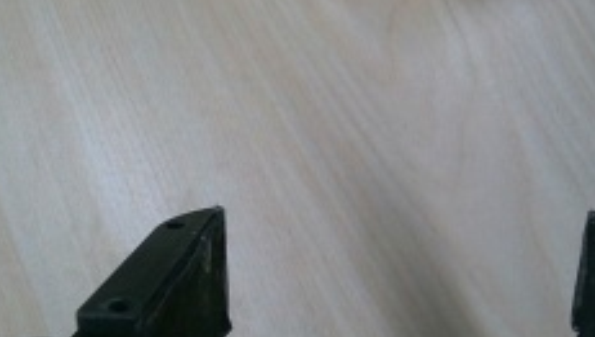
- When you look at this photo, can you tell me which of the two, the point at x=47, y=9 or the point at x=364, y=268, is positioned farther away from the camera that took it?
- The point at x=47, y=9.
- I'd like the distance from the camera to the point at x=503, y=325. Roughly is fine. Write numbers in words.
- Six inches.
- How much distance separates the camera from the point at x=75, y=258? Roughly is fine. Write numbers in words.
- Seven inches.
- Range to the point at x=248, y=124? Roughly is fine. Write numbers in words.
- Seven inches.
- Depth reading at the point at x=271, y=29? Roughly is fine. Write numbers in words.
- Seven inches.
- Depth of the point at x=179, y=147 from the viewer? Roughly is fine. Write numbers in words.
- Seven inches.
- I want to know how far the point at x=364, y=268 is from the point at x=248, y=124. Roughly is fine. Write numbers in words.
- Two inches.
